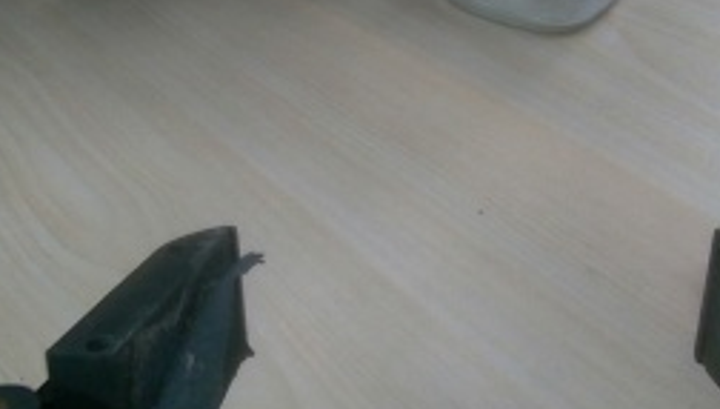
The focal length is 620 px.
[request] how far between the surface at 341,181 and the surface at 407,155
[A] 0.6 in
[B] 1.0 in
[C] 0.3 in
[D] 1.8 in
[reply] [B]
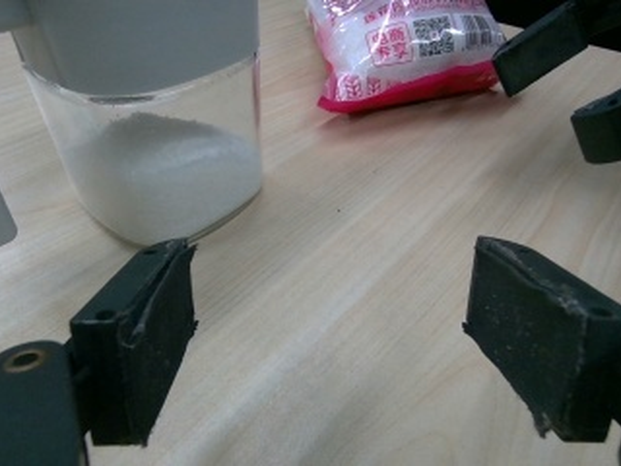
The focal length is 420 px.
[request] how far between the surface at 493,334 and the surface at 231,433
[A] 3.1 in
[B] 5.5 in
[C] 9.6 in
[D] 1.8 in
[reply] [A]
